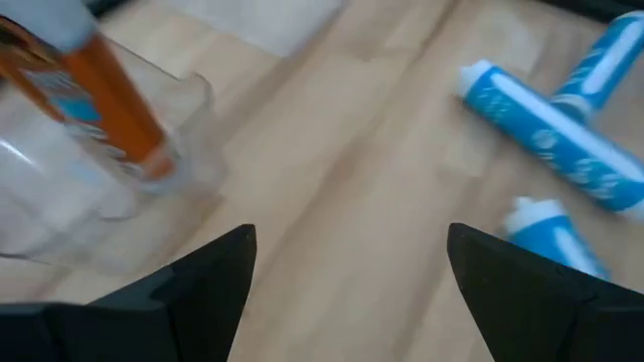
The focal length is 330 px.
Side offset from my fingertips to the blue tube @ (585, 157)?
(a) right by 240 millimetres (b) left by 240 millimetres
a
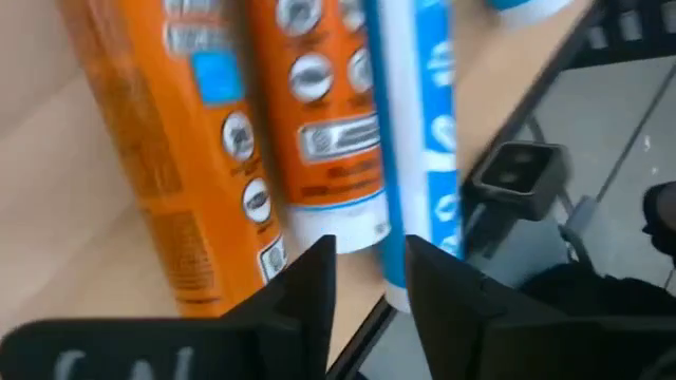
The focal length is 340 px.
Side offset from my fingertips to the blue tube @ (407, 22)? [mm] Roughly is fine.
Right by 17 millimetres.
